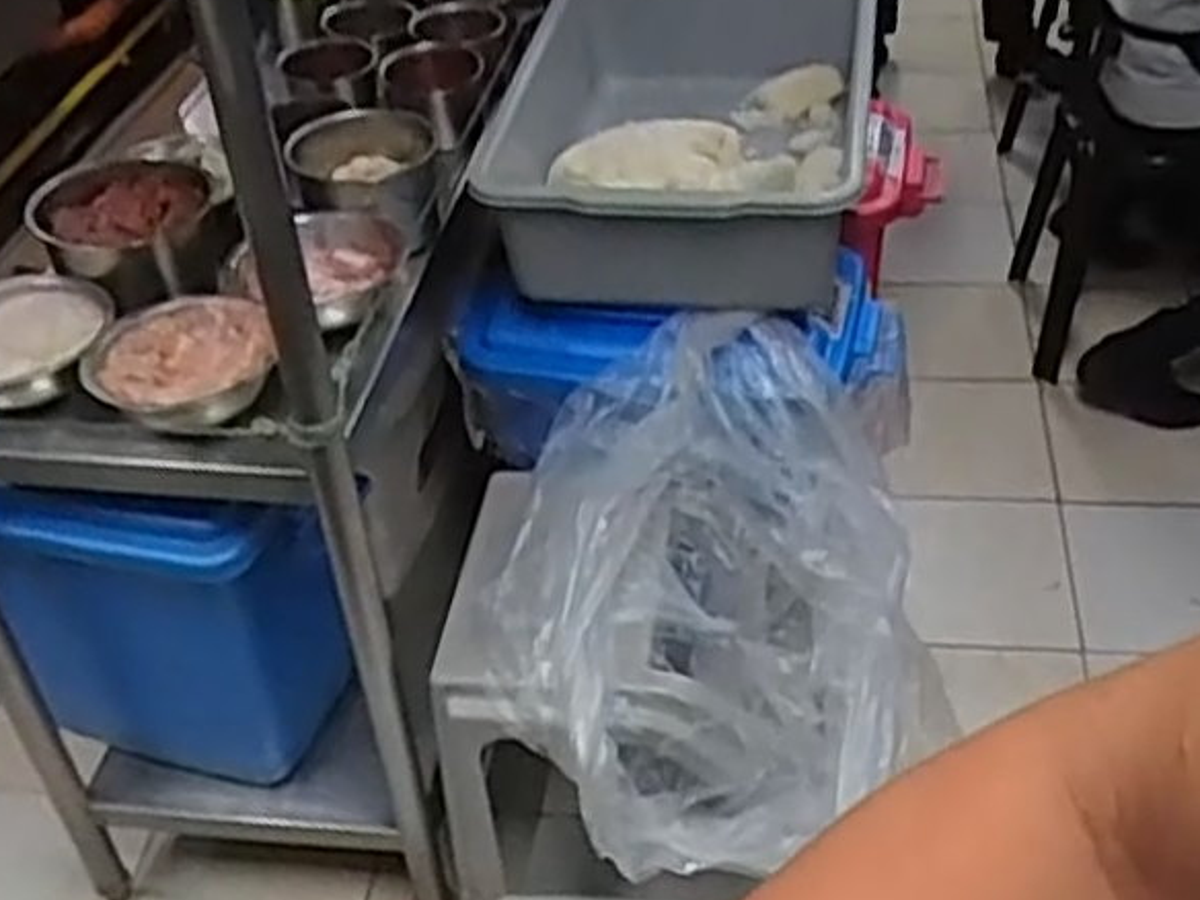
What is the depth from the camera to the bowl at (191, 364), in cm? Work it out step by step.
Edge pixels: (80, 365), (276, 364)
Physical size across the line of sight ≈ 17.9 cm
Size in the image = √((276 - 80)² + (365 - 364)²) = 196 px
Focal length ≈ 1390 px
Depth = focal length × physical size / size in the image = 1390 × 17.9 / 196 = 126.9 cm
